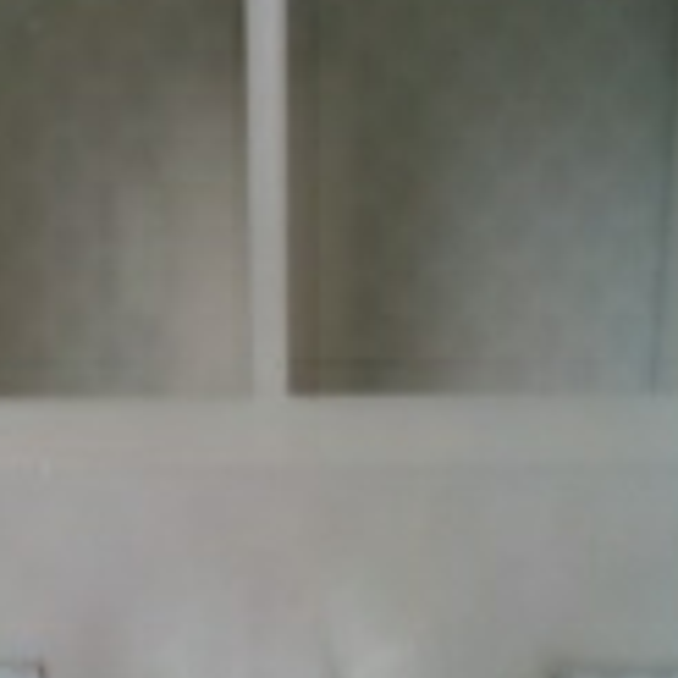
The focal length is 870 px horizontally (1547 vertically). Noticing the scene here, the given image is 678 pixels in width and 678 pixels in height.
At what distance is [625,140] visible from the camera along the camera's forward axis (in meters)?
0.134

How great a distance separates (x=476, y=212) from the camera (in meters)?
0.133

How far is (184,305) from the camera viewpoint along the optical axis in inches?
5.16

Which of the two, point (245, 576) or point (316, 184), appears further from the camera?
point (316, 184)

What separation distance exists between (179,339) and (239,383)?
0.010 meters

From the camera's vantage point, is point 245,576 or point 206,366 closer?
point 245,576

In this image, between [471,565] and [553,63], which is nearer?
[471,565]

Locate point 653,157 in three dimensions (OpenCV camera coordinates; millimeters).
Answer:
(46, -15, 135)

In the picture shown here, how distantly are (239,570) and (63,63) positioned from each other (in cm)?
6.2

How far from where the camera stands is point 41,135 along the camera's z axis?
0.125 meters

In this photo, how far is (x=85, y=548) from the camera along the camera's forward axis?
81mm

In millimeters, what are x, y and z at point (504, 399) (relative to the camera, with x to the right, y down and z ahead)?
(25, 5, 138)

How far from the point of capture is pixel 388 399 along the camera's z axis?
13.6 centimetres

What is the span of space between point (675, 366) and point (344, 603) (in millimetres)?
71

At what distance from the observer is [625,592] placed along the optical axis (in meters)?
0.086

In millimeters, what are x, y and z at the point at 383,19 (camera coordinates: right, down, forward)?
(6, -26, 127)

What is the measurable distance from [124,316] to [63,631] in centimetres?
5.2

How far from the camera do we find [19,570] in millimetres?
80

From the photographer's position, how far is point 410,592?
8.4 centimetres

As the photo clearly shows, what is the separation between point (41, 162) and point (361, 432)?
6.4 centimetres
